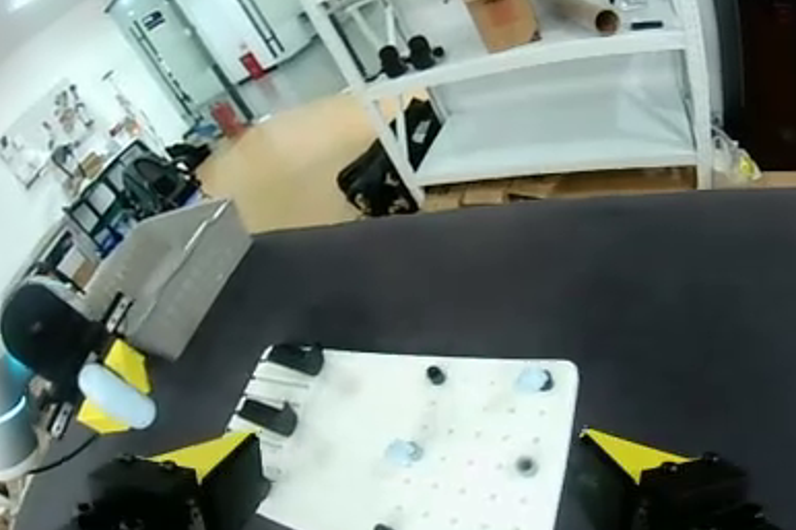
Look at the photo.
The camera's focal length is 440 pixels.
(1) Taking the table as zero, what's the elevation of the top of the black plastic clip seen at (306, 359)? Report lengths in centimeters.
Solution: Approximately 3.1 centimeters.
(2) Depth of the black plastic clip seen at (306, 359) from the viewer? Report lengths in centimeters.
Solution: Approximately 35.4 centimeters.
